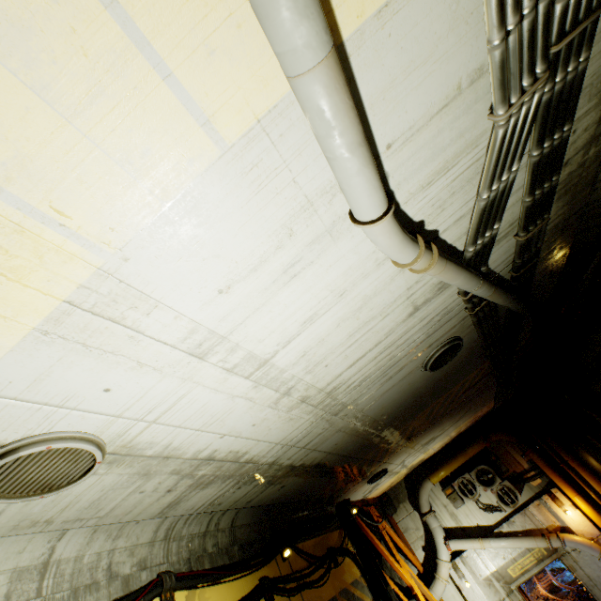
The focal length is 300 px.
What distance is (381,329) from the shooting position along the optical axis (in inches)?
146

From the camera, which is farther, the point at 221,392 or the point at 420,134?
the point at 221,392

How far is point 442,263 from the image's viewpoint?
287 cm

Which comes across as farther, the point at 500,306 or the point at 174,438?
the point at 500,306

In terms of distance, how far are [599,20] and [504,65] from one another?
1.16 metres

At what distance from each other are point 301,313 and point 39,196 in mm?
1943

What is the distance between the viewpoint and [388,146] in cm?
207

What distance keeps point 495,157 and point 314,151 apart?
64.9 inches

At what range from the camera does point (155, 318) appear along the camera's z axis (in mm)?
2064

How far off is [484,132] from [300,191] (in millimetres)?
1675

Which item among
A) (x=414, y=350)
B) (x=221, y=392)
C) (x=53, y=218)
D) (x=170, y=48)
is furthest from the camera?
(x=414, y=350)

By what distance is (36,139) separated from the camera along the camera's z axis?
1242mm

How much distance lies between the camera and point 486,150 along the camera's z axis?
8.43ft

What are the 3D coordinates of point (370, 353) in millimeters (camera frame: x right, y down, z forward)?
(929, 705, 3992)

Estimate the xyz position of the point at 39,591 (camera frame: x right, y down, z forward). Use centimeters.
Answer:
(-262, 292, 302)

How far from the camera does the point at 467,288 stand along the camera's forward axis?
353 centimetres

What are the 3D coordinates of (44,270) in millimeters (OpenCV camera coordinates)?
(-1330, -154, 1562)

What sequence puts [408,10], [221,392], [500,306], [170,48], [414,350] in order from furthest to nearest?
1. [500,306]
2. [414,350]
3. [221,392]
4. [408,10]
5. [170,48]

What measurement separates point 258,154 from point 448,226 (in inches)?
85.1

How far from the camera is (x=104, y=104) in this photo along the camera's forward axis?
1.27 meters

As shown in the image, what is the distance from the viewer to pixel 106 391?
2266mm

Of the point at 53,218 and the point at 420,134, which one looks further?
the point at 420,134

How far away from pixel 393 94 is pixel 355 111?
52 cm
